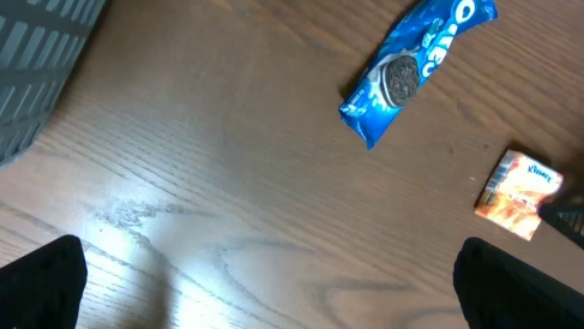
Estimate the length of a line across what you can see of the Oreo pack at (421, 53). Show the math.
Physical size ≈ 5.3 cm
Edge pixels: (395, 28), (437, 68)
Apparent size = √((437 - 395)² + (68 - 28)²) = 58 px
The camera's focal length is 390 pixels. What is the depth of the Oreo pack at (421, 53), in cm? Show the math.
Distance from the camera = focal length × physical size / apparent size = 390 × 5.3 / 58 = 35.6 cm
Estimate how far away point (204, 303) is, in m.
0.379
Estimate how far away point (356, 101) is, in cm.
35.0
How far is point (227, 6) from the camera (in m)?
0.356
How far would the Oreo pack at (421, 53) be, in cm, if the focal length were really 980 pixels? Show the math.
Distance from the camera = focal length × physical size / apparent size = 980 × 5.3 / 58 = 89.6 cm
